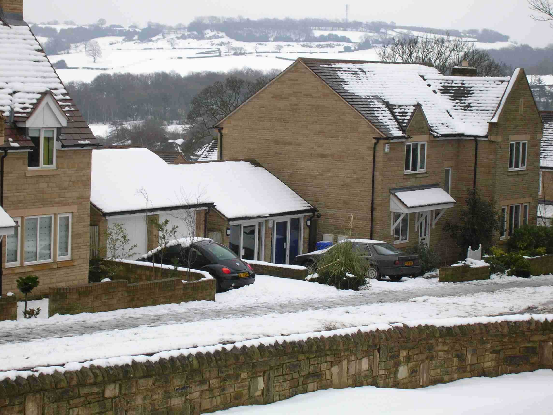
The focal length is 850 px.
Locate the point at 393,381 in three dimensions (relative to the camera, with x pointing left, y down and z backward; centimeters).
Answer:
(-227, 337, -1639)

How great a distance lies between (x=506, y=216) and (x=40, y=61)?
883 inches

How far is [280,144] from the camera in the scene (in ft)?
117

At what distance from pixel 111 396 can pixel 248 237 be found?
19.3 metres

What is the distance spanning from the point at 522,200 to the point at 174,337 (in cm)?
2733

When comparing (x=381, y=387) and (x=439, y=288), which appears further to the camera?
(x=439, y=288)

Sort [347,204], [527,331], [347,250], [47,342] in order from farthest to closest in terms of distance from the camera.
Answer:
[347,204], [347,250], [527,331], [47,342]

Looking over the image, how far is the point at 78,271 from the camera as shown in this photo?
23923mm

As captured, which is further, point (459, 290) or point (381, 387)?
point (459, 290)

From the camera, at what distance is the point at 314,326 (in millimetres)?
16500

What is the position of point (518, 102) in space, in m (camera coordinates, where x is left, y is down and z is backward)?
(-10.74, -4.66, -37.59)

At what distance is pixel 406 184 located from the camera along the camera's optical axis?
113 ft

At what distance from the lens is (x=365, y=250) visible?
93.8 ft

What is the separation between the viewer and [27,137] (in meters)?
22.3

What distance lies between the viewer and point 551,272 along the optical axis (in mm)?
32998

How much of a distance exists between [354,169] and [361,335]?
18.3 meters

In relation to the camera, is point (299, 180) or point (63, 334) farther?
point (299, 180)

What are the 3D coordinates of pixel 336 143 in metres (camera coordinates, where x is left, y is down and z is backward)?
(-2.39, -2.56, -34.09)

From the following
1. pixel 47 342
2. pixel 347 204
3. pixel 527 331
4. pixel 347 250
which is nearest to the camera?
pixel 47 342

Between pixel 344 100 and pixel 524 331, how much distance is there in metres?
17.1

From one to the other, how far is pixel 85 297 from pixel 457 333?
847 centimetres

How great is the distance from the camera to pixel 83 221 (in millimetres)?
23954

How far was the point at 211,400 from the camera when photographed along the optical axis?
13.8m
